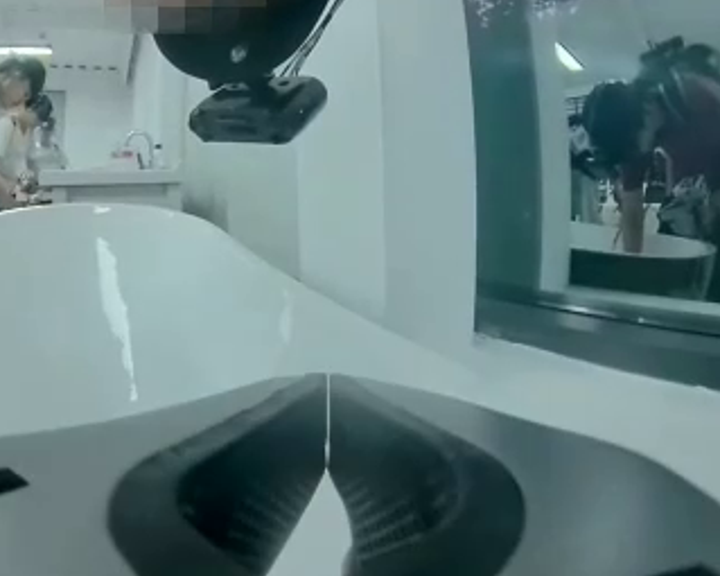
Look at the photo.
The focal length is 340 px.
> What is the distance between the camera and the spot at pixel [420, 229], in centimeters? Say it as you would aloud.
Forty-three centimetres.
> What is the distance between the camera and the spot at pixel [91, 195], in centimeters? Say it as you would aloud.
Ninety-one centimetres.
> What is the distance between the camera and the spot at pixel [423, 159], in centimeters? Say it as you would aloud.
Forty-one centimetres.
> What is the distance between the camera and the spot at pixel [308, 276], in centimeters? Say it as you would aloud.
Fifty-four centimetres.
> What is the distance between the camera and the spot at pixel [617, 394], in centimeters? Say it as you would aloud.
Thirty-nine centimetres.
